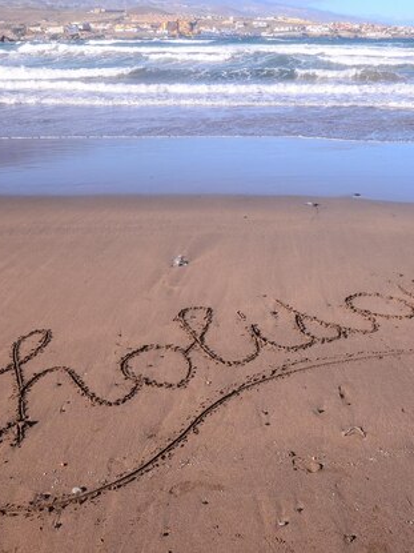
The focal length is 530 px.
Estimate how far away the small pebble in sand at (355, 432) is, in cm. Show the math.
Edges: (341, 432), (366, 433)
Real size ≈ 15.8 cm
Size in pixels = √((366 − 341)² + (433 − 432)²) = 25 px
Distance from the camera = focal length × real size / size in pixels = 530 × 15.8 / 25 = 335.0 cm
